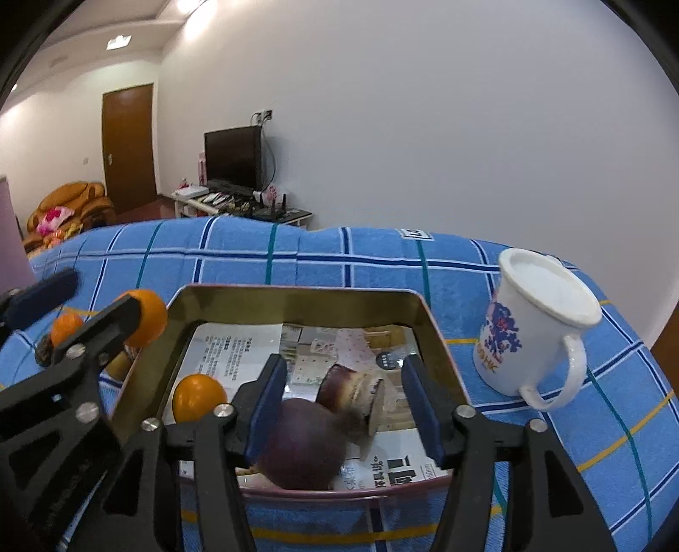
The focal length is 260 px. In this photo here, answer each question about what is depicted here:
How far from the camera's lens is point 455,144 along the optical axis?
2.923 ft

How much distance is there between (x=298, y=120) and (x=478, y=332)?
1.544 m

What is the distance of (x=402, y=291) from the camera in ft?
0.685

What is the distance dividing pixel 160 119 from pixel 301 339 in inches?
172.44

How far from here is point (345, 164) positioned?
125.5cm

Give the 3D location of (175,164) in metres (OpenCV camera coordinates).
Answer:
(-2.135, -1.651, 2.550)

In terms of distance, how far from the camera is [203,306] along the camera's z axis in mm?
204

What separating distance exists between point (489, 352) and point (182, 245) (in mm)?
317

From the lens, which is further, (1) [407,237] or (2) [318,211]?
(2) [318,211]

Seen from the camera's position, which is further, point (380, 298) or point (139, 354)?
point (380, 298)

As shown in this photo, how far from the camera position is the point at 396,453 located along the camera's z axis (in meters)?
0.137

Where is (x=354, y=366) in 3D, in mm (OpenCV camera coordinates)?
(10, 57, 198)

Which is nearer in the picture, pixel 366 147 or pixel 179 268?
pixel 179 268

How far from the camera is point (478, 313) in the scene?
24.2 centimetres

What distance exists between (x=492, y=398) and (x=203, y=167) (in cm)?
253.9

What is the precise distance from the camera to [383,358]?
0.669ft

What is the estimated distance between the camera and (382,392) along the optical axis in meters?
0.142

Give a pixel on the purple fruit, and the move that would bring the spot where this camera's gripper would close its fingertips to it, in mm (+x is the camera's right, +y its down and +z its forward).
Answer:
[304,446], offset (-18, 32, -28)
